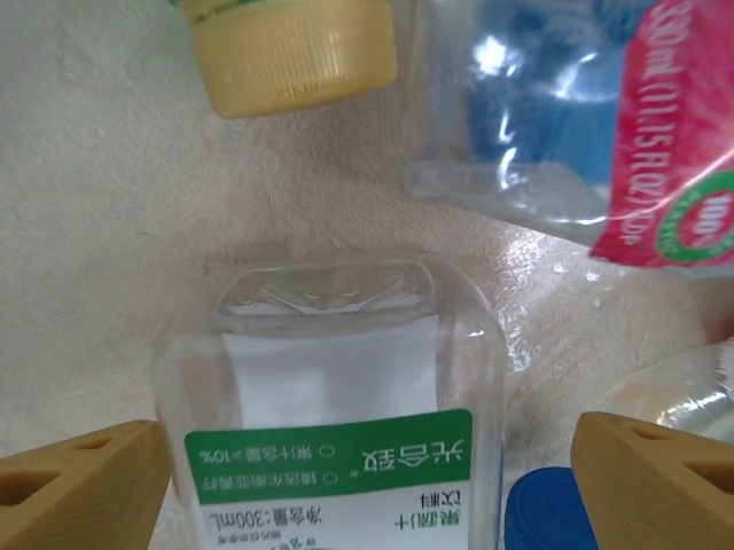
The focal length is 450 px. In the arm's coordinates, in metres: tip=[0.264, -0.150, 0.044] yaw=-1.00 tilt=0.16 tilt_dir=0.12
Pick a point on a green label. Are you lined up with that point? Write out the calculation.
Green label: at (334, 435)
Going straight down, the gripper lands at: (366, 435)
Gap right in the image ≈ -0.006 m
Gap up in the image ≈ 0.009 m
Image right, in the arm's axes = (cos(yaw), sin(yaw)) = (cos(-1.00), sin(-1.00)) = (0.540, -0.841)
Image up, in the arm's axes = (-sin(yaw), cos(yaw)) = (0.841, 0.540)
Move = gap right · image right + gap up · image up = -0.006 · (0.540, -0.841) + 0.009 · (0.841, 0.540) = (0.004, 0.010) m
New position = tip + move = (0.264, -0.150) + (0.004, 0.010) = (0.268, -0.140) m
Distance to move = √(0.004² + 0.010²) = 0.011 m
Lined up (within 0.02 m)? 0.011 < 0.02, so yes
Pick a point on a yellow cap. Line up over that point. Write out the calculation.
Yellow cap: at (293, 52)
Going straight down, the gripper lands at: (366, 435)
Gap right in the image ≈ -0.010 m
Gap up in the image ≈ 0.071 m
Image right, in the arm's axes = (cos(yaw), sin(yaw)) = (cos(-1.00), sin(-1.00)) = (0.540, -0.841)
Image up, in the arm's axes = (-sin(yaw), cos(yaw)) = (0.841, 0.540)
Move = gap right · image right + gap up · image up = -0.010 · (0.540, -0.841) + 0.071 · (0.841, 0.540) = (0.054, 0.047) m
New position = tip + move = (0.264, -0.150) + (0.054, 0.047) = (0.318, -0.103) m
Distance to move = √(0.054² + 0.047²) = 0.072 m
Lined up to begin with (within 0.02 m)? 0.072 ≥ 0.02, so no
